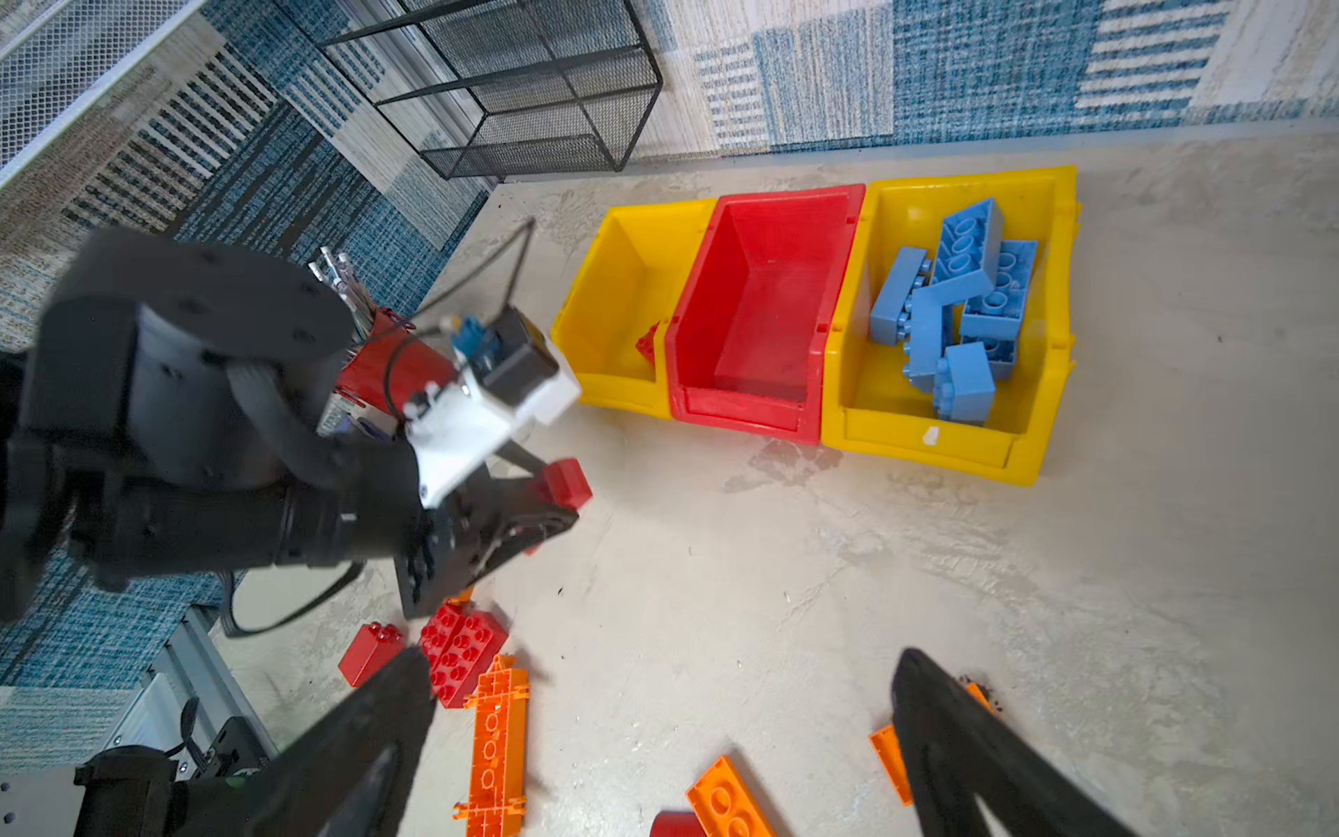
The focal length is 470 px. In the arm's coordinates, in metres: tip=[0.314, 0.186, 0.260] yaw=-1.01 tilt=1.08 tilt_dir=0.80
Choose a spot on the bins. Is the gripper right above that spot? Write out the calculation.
Bins: at (739, 416)
Where the gripper would land: (830, 718)
Offset right in the image ≈ -0.029 m
Offset up in the image ≈ 0.185 m
Image right, in the arm's axes = (cos(yaw), sin(yaw)) = (cos(-1.01), sin(-1.01)) = (0.532, -0.847)
Image up, in the arm's axes = (-sin(yaw), cos(yaw)) = (0.847, 0.532)
Move = offset right × image right + offset up × image up = -0.029 × (0.532, -0.847) + 0.185 × (0.847, 0.532) = (0.141, 0.123) m
Target = tip + move = (0.314, 0.186) + (0.141, 0.123) = (0.455, 0.309) m
Length of the move = √(0.141² + 0.123²) = 0.187 m
Lined up (within 0.02 m)? 0.187 ≥ 0.02, so no
